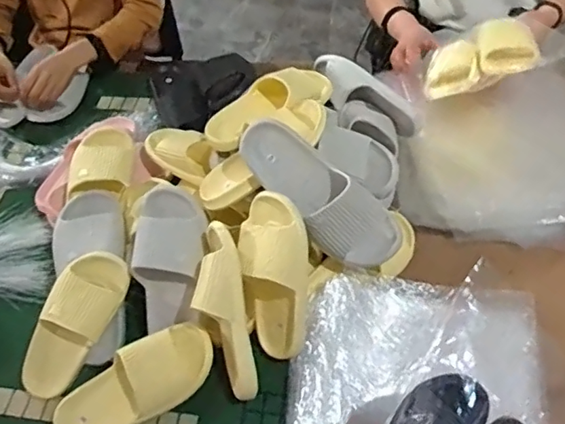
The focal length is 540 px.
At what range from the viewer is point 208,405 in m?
0.784

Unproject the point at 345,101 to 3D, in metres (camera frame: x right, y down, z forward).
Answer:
(0.120, -0.211, 1.033)

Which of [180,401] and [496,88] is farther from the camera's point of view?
[496,88]

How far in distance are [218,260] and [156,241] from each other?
0.112 metres

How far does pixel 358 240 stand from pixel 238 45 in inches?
60.59

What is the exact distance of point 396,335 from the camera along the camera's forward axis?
2.627 ft

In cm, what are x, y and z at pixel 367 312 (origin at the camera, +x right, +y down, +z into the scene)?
(12.6, 15.0, 80.7)

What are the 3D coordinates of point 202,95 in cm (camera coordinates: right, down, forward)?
(-15.1, -22.0, 102.0)

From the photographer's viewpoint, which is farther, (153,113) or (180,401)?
(153,113)

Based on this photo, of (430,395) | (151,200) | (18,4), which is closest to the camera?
(430,395)

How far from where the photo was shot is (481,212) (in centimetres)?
87.7

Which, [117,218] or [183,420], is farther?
[117,218]

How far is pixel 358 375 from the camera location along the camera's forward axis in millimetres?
759

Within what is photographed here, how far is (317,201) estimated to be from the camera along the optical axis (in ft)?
2.655

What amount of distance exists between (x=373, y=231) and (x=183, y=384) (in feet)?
1.177

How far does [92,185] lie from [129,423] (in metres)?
0.382

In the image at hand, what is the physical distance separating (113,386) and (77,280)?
0.162 meters

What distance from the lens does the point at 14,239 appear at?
38.43 inches

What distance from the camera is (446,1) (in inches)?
47.85

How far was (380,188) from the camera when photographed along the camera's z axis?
86.1 centimetres

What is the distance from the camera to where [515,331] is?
774 mm

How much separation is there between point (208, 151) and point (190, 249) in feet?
0.597

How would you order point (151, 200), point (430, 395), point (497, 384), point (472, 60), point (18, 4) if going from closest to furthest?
point (430, 395), point (497, 384), point (151, 200), point (472, 60), point (18, 4)
